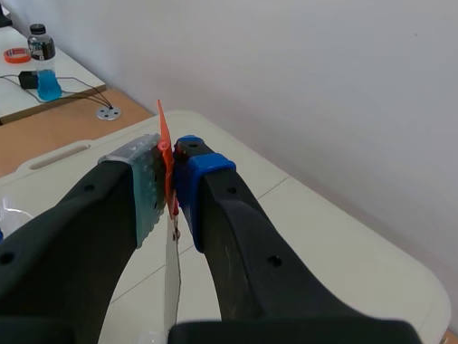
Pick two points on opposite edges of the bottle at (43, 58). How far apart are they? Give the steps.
True span ~ 22.4 cm
Edges: (37, 23), (52, 99)
Apparent span = sqrt((52 - 37)**2 + (99 - 23)**2) = 77 px
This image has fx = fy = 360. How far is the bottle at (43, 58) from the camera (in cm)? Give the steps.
Distance from the camera = focal length * true span / apparent span = 360 * 22.4 / 77 = 104.7 cm
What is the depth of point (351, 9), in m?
0.557
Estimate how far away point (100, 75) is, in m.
1.226
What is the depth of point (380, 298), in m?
0.436
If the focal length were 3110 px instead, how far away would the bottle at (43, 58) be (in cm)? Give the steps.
Distance from the camera = focal length * true span / apparent span = 3110 * 22.4 / 77 = 904.7 cm
